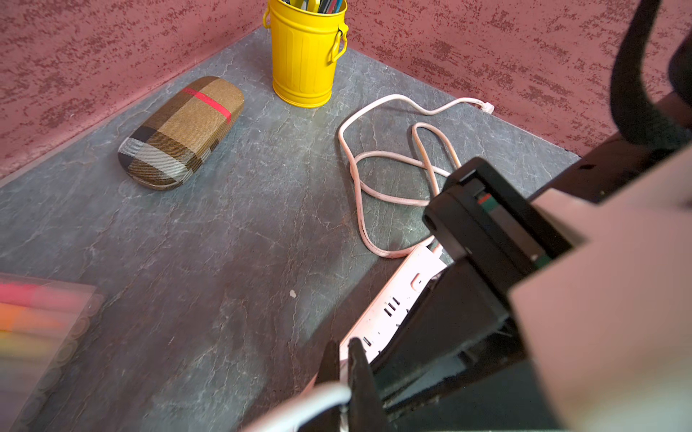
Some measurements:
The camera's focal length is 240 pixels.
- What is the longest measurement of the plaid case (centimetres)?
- 15.4 cm
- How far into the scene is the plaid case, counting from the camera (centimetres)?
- 24.3 cm
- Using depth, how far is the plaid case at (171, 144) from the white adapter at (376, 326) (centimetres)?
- 25.4 cm
